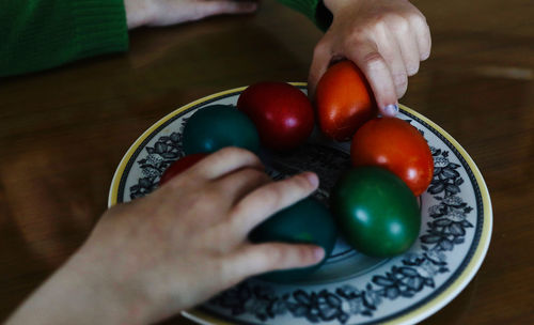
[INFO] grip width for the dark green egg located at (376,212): 1.7 in
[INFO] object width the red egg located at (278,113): 1.6 in
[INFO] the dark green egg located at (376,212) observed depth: 15.9 in
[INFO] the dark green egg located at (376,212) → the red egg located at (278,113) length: 4.2 in
